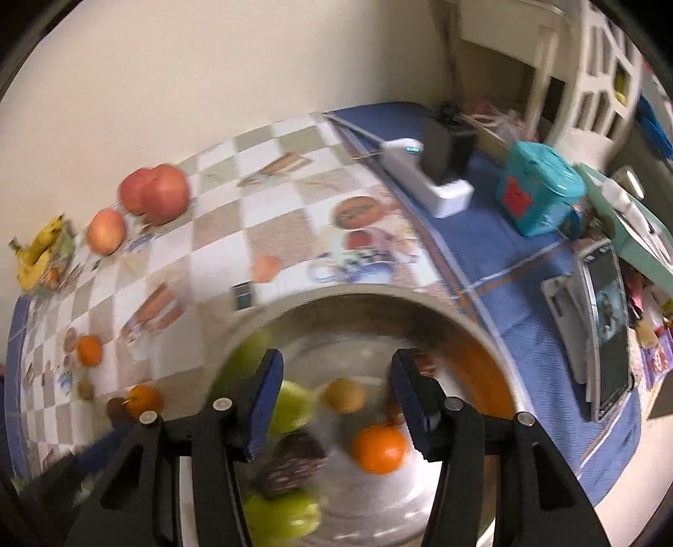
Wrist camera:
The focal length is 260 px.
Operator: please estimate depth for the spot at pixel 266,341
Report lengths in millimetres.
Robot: 182
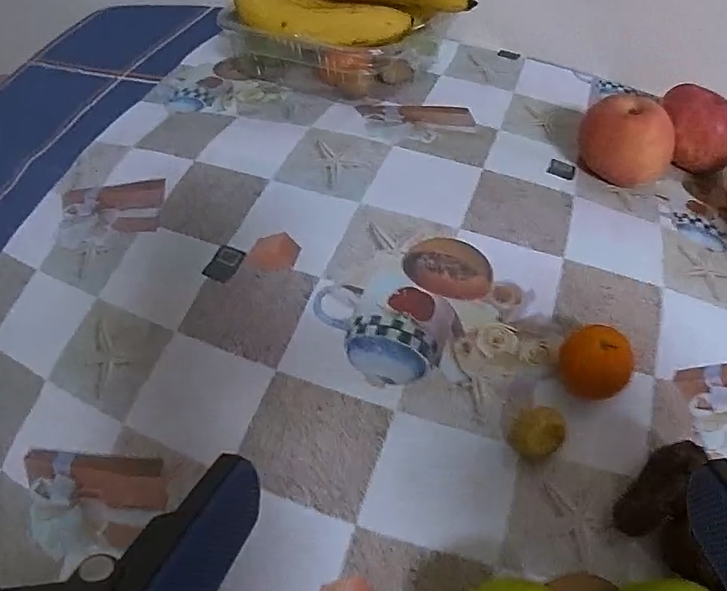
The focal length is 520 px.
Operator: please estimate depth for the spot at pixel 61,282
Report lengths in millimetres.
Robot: 305
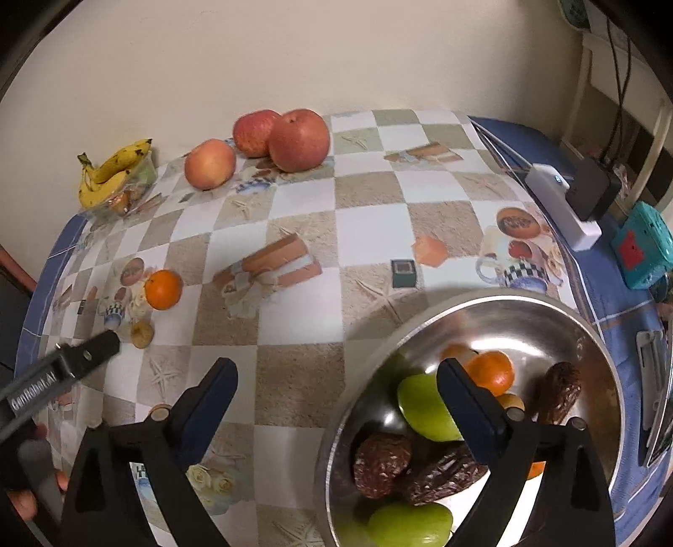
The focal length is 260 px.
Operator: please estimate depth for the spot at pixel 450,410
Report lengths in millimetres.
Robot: 89
